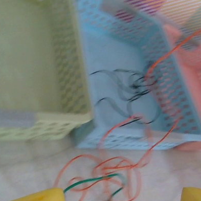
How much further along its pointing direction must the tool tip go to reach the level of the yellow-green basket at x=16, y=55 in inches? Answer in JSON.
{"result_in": 10}
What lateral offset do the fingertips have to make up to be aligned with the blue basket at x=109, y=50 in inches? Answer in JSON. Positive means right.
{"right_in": -1}
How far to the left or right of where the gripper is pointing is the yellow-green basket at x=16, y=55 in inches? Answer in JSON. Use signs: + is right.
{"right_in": -6}
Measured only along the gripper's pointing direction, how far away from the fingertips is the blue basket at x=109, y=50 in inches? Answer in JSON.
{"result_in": 15}
